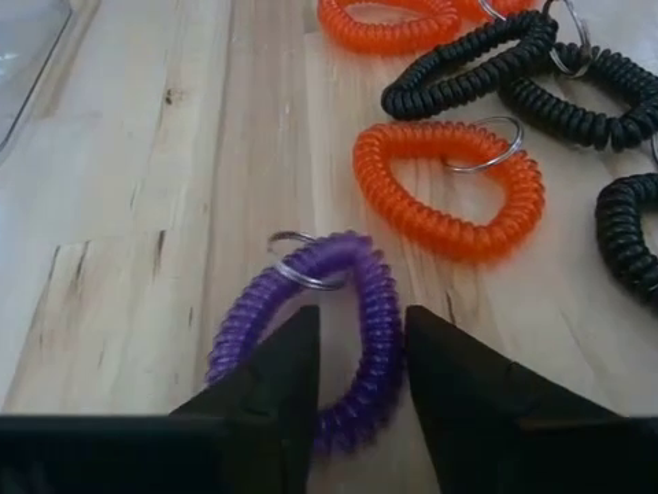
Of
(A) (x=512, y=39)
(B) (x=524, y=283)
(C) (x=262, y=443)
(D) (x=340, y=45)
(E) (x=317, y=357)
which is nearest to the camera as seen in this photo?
(C) (x=262, y=443)

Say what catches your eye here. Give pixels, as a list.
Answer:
- purple spring keychain [321,330]

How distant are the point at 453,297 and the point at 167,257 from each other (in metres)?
0.089

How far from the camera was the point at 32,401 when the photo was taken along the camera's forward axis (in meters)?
0.122

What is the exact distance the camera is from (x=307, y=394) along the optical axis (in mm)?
81

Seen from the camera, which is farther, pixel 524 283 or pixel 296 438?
pixel 524 283

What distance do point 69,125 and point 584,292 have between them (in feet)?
0.661

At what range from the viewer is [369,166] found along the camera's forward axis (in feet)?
0.456

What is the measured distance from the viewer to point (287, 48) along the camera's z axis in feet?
0.633

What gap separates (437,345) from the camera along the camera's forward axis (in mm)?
84

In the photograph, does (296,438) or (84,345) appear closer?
(296,438)

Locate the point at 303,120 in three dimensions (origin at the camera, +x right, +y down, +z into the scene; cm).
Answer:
(-1.0, -4.8, 16.7)

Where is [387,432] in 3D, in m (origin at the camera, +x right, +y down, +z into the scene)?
(0.014, 0.044, 0.104)

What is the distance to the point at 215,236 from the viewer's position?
0.143 meters

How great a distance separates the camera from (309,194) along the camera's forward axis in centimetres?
14.7

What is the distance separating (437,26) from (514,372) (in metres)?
0.150

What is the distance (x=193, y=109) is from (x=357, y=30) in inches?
2.90

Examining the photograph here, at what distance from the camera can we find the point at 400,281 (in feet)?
0.410
